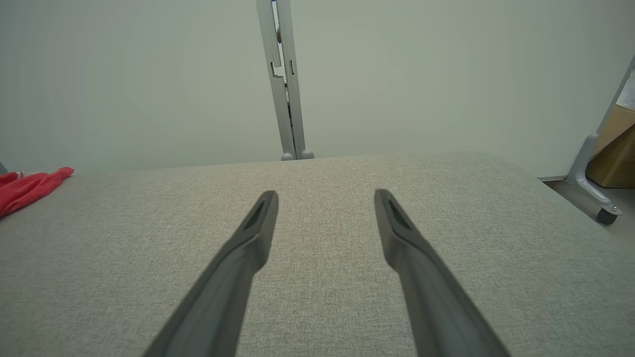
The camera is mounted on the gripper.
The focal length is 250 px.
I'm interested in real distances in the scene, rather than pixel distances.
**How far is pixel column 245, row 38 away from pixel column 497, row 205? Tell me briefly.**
It's about 0.575 metres.

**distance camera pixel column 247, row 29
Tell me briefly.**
The camera is 0.539 metres from pixel column 247, row 29.

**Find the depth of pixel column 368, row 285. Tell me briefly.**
Around 0.206 metres.

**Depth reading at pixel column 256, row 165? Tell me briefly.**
Looks like 0.407 metres.

